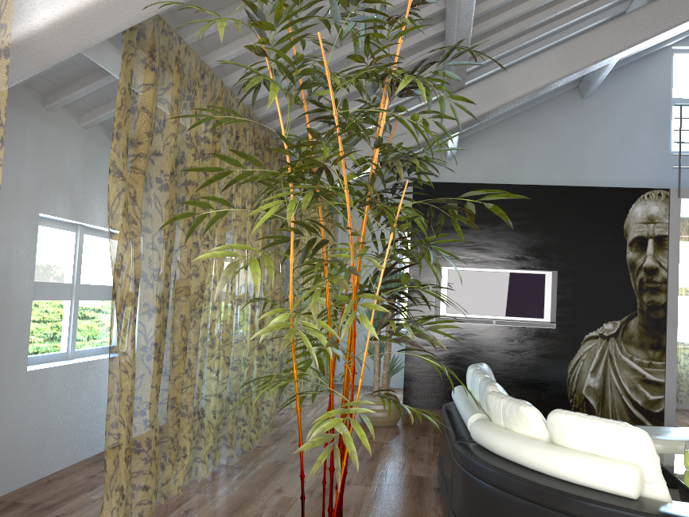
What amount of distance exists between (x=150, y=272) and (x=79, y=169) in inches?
107

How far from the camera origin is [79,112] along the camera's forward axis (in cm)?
451

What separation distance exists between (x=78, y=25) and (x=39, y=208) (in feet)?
6.11

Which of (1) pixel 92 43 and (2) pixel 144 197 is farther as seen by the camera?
(2) pixel 144 197

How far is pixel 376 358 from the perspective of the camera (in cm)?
693

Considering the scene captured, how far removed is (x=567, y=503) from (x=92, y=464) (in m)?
3.26

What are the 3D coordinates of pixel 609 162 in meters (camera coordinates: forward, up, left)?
(9.61, 1.30, -3.58)

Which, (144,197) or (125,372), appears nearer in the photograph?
(144,197)

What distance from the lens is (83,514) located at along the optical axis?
12.1ft

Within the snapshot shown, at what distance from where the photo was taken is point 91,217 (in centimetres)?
477

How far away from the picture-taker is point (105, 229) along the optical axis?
517cm

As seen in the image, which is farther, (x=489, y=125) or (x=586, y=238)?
(x=489, y=125)

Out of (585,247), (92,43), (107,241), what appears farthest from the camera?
(585,247)

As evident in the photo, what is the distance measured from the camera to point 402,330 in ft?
32.3

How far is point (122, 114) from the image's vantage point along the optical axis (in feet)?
35.9

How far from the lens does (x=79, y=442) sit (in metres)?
4.75

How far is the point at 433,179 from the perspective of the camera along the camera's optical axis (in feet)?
32.5

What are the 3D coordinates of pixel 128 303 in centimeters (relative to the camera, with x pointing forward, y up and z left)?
(1214, -77, 373)

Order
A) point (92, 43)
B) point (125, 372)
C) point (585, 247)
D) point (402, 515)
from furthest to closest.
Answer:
point (125, 372)
point (585, 247)
point (402, 515)
point (92, 43)

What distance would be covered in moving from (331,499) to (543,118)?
26.8 feet

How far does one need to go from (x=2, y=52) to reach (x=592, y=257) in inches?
256

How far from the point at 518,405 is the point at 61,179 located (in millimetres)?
3035

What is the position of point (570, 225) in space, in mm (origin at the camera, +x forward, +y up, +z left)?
(7995, 368, -2543)
